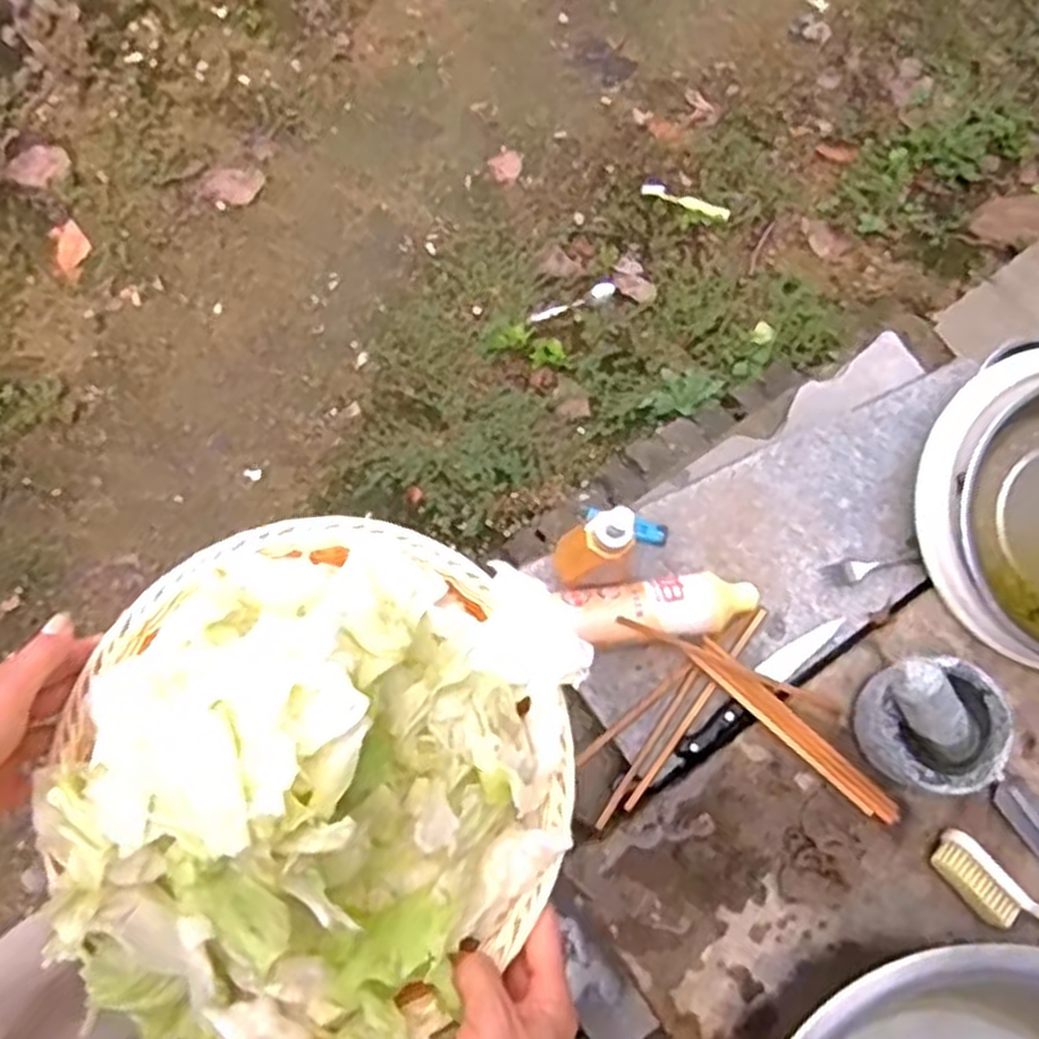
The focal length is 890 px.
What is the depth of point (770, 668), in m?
0.85
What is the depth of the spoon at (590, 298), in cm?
159.1
